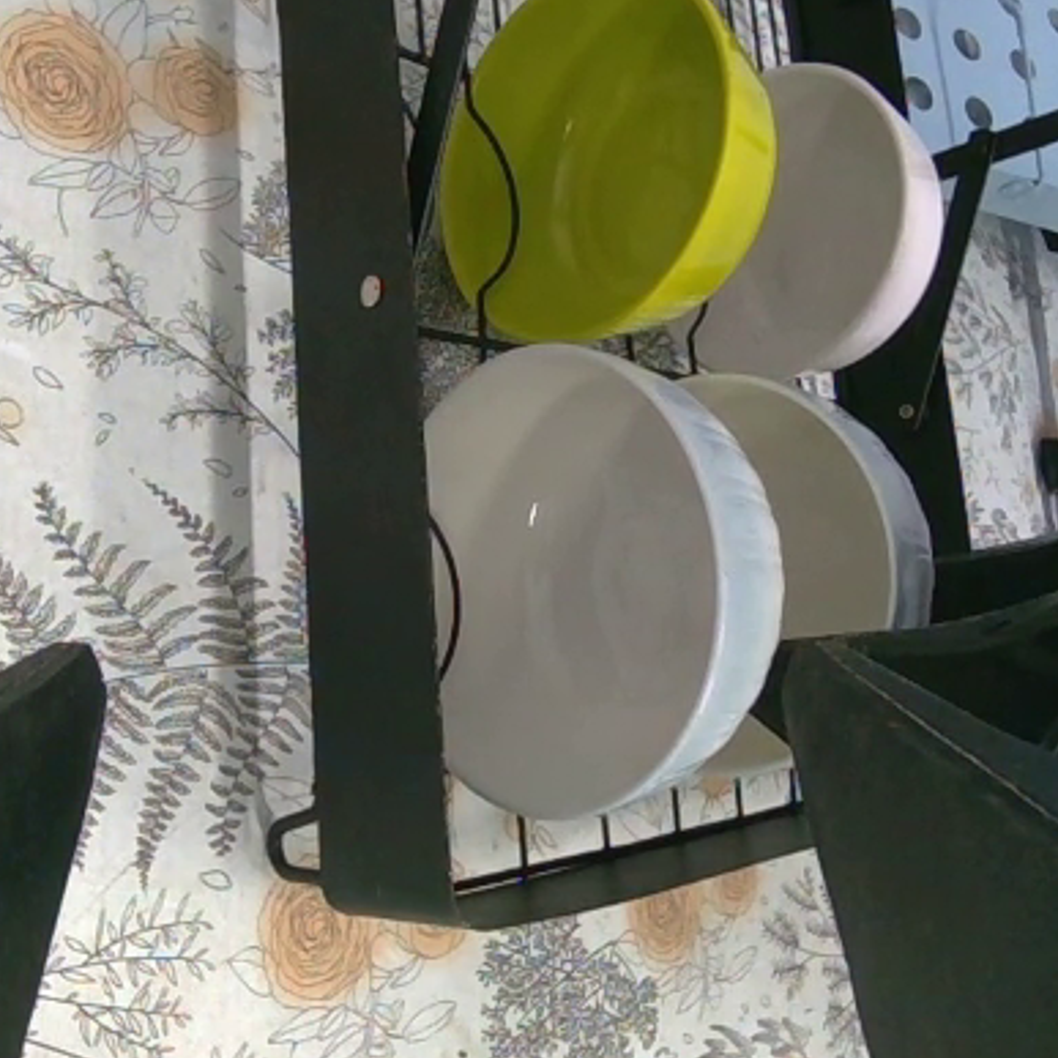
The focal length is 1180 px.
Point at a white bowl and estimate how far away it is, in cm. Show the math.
Pixel: (594, 485)
Edge pixels: (596, 353), (621, 801)
Apparent span = √((621 - 596)² + (801 - 353)²) = 449 px
Actual span ≈ 10.6 cm
Depth = focal length · actual span / apparent span = 1180 · 10.6 / 449 = 27.9 cm
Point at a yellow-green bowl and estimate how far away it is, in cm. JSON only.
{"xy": [619, 97], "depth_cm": 36.1}
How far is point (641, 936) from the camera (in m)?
0.40
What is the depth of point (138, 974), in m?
0.28
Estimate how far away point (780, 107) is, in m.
0.41
